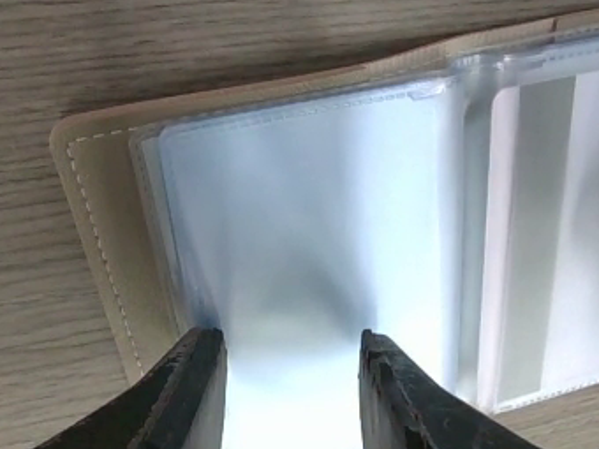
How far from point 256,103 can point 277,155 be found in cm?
1.1

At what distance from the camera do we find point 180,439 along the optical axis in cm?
8.8

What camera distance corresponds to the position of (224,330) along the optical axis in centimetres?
14.8

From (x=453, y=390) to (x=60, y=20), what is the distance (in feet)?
0.403

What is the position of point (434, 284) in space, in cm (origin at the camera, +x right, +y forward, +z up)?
(3.0, 15.4, -1.3)

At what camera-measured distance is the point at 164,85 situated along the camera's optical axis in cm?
12.8

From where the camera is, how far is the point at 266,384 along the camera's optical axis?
0.521ft

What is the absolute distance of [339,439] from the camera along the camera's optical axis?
176mm

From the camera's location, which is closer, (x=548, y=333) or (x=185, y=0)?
(x=185, y=0)

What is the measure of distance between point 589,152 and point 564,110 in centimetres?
1.3

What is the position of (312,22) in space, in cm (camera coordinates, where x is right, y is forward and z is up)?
(0.2, 13.0, 3.7)

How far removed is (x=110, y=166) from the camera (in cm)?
13.1

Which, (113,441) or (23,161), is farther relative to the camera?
(23,161)

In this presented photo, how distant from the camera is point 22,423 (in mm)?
153

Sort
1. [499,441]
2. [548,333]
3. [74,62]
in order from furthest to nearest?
[548,333] > [74,62] > [499,441]

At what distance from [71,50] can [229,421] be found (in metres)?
0.090

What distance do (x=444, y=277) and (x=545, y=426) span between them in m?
0.084

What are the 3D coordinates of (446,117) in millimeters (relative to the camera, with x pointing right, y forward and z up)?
(29, 136, 21)

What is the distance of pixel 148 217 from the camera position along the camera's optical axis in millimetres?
136

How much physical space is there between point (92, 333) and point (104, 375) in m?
0.012

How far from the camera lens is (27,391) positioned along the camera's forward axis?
0.150m

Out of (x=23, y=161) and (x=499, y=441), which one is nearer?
(x=499, y=441)

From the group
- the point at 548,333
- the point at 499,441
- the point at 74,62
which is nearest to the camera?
the point at 499,441
